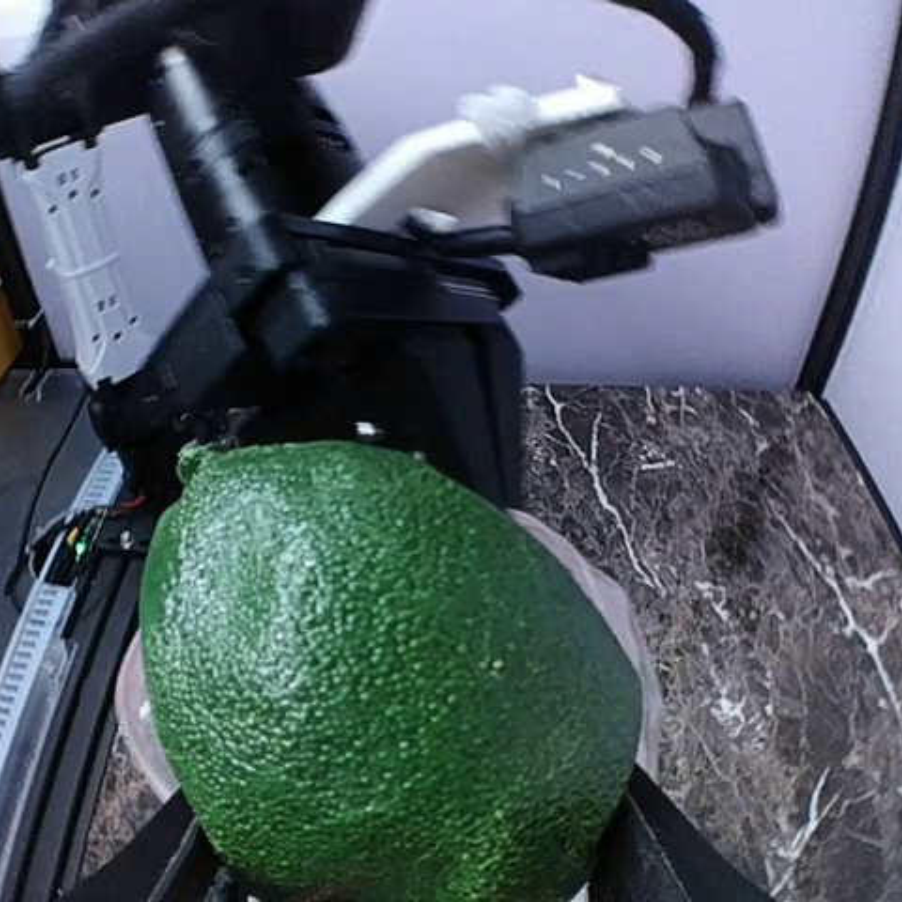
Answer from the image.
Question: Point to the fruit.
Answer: column 389, row 677

